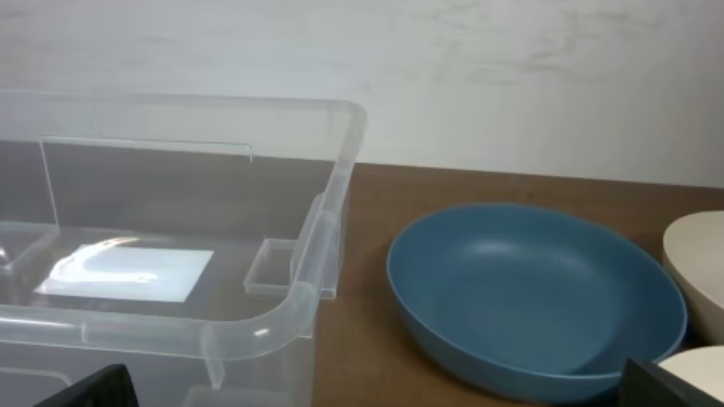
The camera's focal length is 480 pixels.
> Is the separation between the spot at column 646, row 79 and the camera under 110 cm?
Yes.
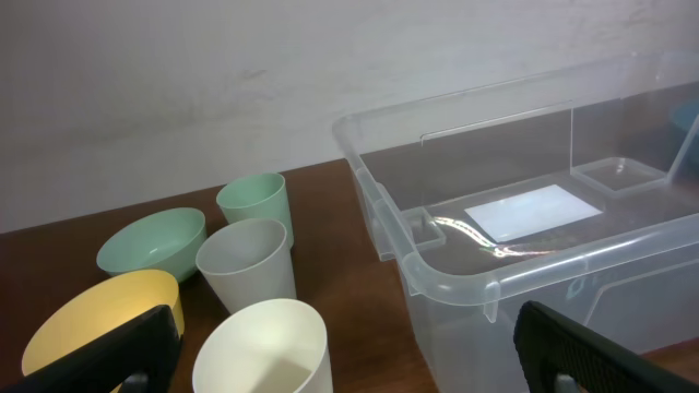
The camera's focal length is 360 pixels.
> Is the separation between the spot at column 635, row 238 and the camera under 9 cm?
No.
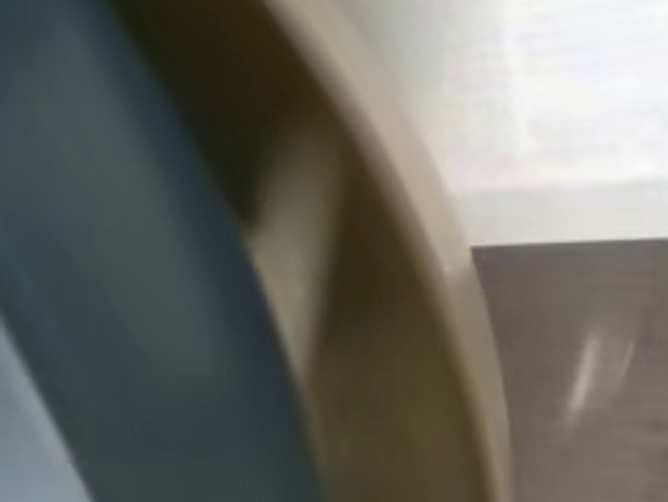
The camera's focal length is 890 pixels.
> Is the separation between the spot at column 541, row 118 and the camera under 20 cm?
Yes.
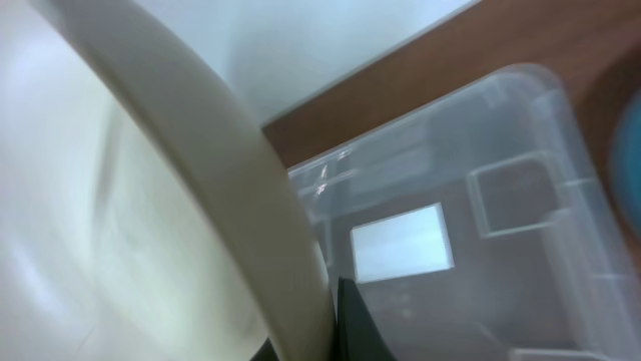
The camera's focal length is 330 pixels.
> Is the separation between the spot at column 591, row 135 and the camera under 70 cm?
Yes.
